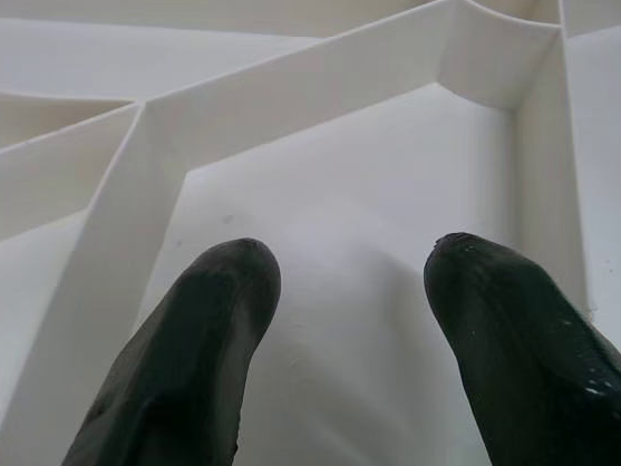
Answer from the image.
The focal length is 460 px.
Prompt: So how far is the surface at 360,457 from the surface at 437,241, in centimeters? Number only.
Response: 5.2

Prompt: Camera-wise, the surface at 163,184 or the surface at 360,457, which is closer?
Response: surface at 360,457

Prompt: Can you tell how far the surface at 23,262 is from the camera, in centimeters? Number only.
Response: 14.1

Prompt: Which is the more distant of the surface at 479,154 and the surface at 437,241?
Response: surface at 479,154

